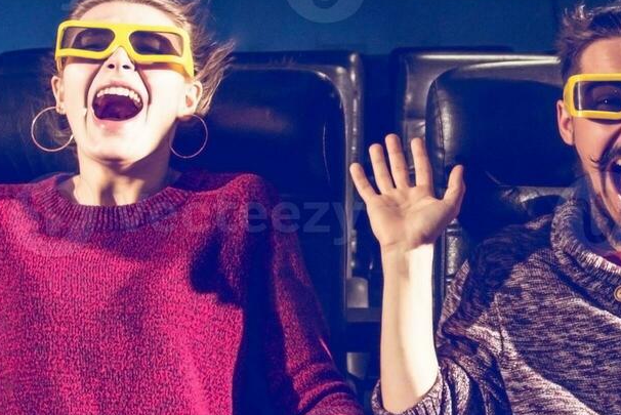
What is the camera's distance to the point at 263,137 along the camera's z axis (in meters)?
1.78

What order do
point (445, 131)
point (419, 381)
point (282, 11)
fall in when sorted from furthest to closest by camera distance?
point (282, 11) > point (445, 131) > point (419, 381)

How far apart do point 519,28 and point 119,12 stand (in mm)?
4568

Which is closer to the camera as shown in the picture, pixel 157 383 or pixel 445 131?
pixel 157 383

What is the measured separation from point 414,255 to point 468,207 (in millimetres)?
368

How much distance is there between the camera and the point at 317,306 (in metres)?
1.57

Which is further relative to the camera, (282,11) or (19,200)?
(282,11)

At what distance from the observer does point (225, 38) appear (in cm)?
598

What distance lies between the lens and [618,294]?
1485 mm

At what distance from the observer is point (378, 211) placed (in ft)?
4.81

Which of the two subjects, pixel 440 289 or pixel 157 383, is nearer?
pixel 157 383

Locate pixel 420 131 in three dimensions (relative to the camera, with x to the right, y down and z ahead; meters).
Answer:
(0.25, -0.17, 2.39)

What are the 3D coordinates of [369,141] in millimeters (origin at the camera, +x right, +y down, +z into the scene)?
(148, -162, 2655)

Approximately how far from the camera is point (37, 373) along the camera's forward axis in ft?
4.91

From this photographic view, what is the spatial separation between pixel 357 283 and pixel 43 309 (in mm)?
1222

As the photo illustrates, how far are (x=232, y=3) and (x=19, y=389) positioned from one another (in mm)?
4651

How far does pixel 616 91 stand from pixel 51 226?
846 millimetres

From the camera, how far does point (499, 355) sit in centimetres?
152

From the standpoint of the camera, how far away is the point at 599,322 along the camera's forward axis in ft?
4.87

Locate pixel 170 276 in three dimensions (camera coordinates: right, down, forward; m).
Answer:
(-0.20, 0.10, 1.54)

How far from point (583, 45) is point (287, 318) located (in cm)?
61

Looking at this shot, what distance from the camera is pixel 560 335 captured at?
1.50m

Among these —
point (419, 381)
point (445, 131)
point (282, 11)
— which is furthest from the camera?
point (282, 11)
